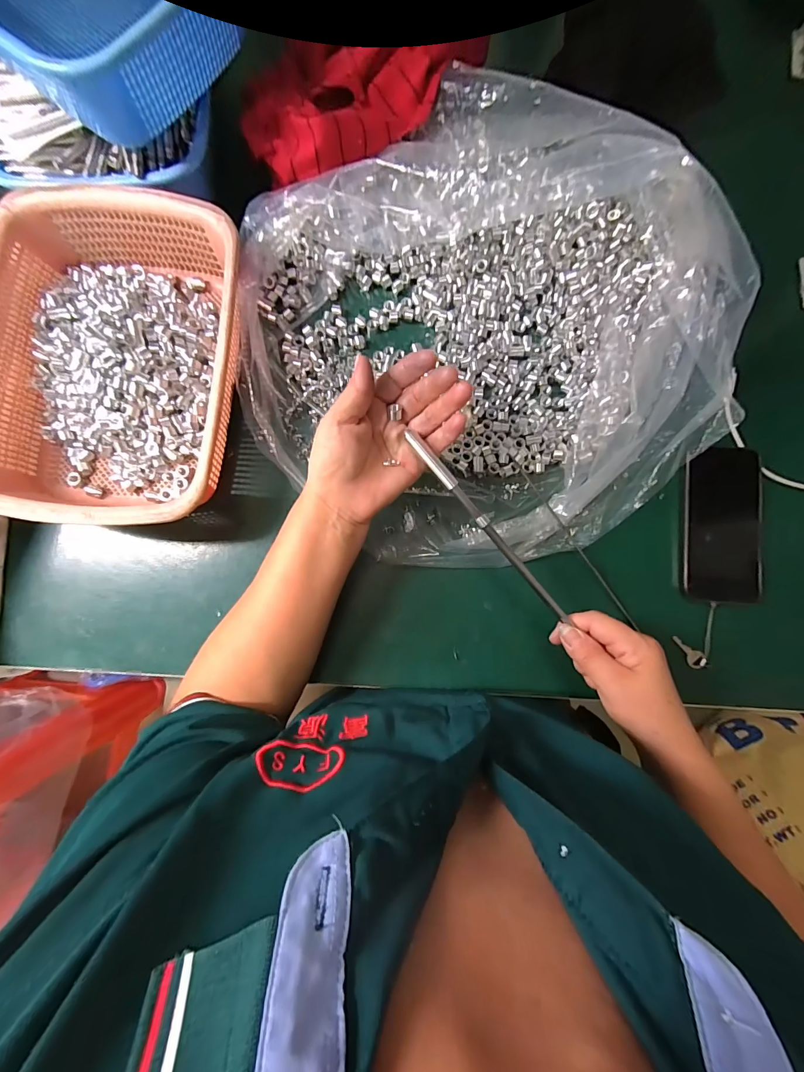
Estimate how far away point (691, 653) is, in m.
0.39
